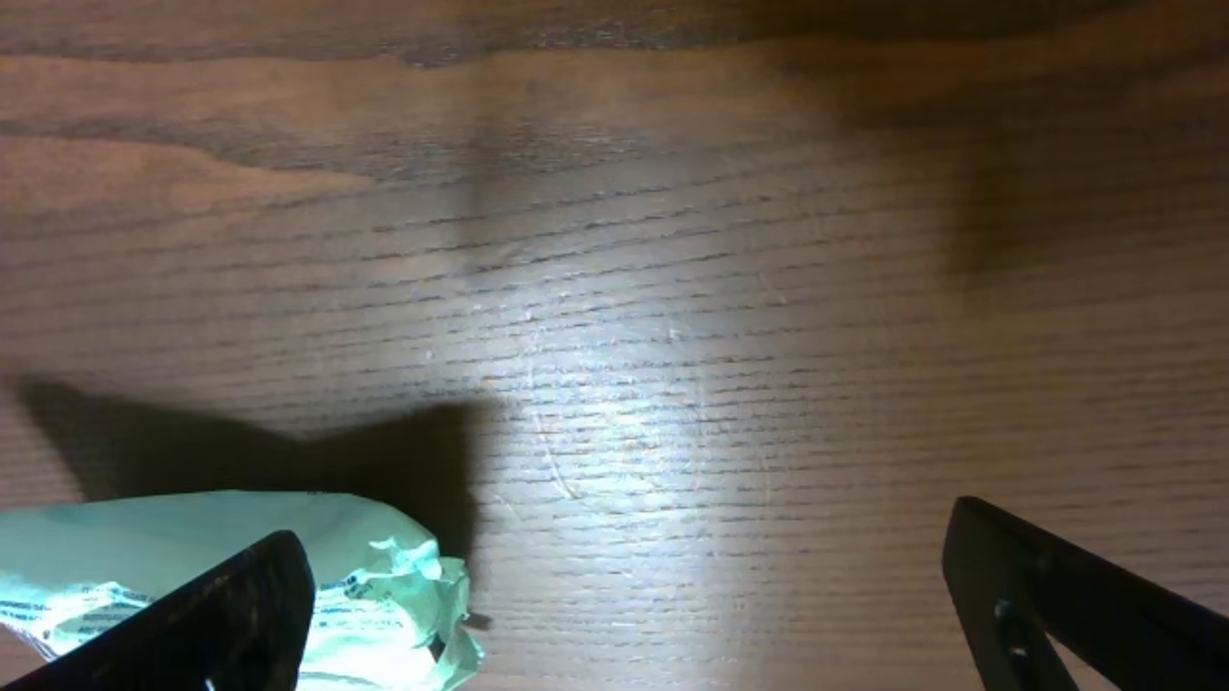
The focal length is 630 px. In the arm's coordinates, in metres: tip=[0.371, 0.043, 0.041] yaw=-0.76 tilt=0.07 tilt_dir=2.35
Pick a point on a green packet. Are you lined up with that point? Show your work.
Green packet: pixel (96, 557)
Where the gripper would land: (626, 401)
Gap right in the picture ≈ -0.115 m
Gap up in the picture ≈ -0.029 m
Picture right, in the arm's axes = (cos(yaw), sin(yaw)) = (cos(-0.76), sin(-0.76)) = (0.725, -0.689)
Picture up, in the arm's axes = (-sin(yaw), cos(yaw)) = (0.689, 0.725)
Move = gap right · picture right + gap up · picture up = -0.115 · (0.725, -0.689) + (-0.029) · (0.689, 0.725) = (-0.103, 0.058) m
New position = tip + move = (0.371, 0.043) + (-0.103, 0.058) = (0.268, 0.101) m
Length of the move = √((-0.103)² + 0.058²) = 0.118 m
Lined up (within 0.02 m)? 0.118 ≥ 0.02, so no
